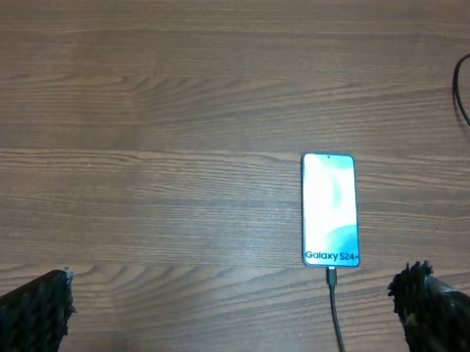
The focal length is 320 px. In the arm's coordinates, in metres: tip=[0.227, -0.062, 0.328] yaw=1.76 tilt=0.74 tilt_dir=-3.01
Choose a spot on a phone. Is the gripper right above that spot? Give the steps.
Phone: at (329, 182)
Going straight down, the gripper lands at: (209, 274)
Offset right in the image ≈ 0.168 m
Offset up in the image ≈ 0.129 m
Image right, in the arm's axes = (cos(yaw), sin(yaw)) = (cos(1.76), sin(1.76)) = (-0.188, 0.982)
Image up, in the arm's axes = (-sin(yaw), cos(yaw)) = (-0.982, -0.188)
Move = offset right × image right + offset up × image up = 0.168 × (-0.188, 0.982) + 0.129 × (-0.982, -0.188) = (-0.158, 0.141) m
Target = tip + move = (0.227, -0.062) + (-0.158, 0.141) = (0.069, 0.079) m
Length of the move = √((-0.158)² + 0.141²) = 0.212 m
Lined up (within 0.02 m)? 0.212 ≥ 0.02, so no
